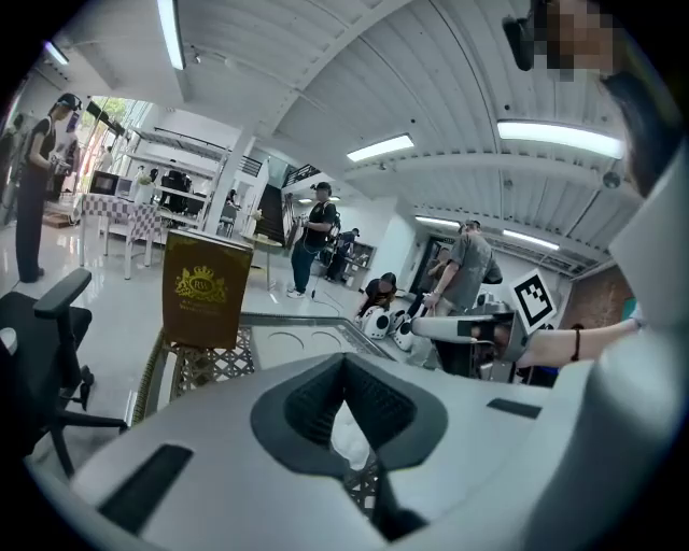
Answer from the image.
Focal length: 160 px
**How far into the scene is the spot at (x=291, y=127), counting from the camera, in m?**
approx. 2.36m

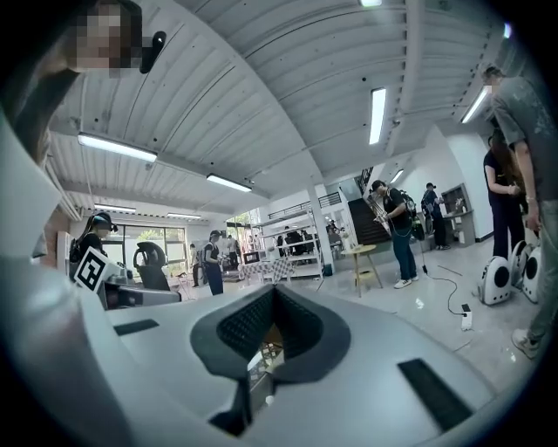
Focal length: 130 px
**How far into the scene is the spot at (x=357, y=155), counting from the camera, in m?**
approx. 2.93m

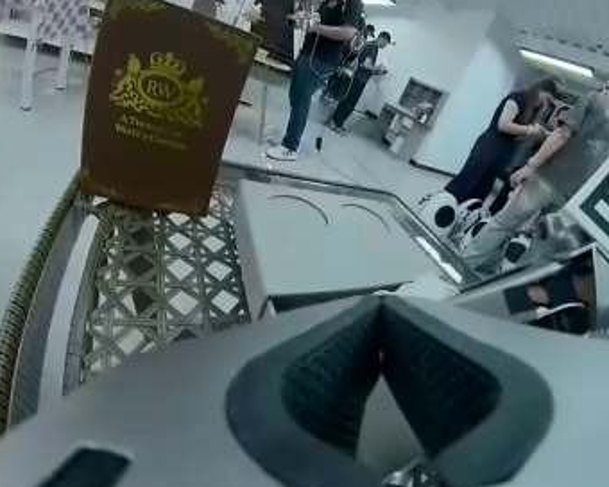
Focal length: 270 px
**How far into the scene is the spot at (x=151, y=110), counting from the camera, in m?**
approx. 0.25m

